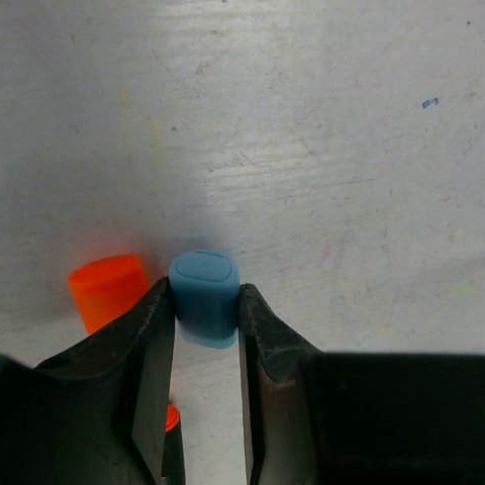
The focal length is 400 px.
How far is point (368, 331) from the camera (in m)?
0.199
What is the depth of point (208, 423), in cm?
20.3
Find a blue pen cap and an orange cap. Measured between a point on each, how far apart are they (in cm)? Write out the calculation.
Blue pen cap: pixel (204, 277), depth ≈ 13.1 cm
Orange cap: pixel (107, 285), depth ≈ 13.7 cm
Gap across the image ≈ 3.4 cm
Depth gap = 13.7 − 13.1 = 0.6 cm
Straight-line distance = √(gap across the image² + depth gap²) = √(3.4² + 0.6²) = 3.5 cm
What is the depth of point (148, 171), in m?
0.134
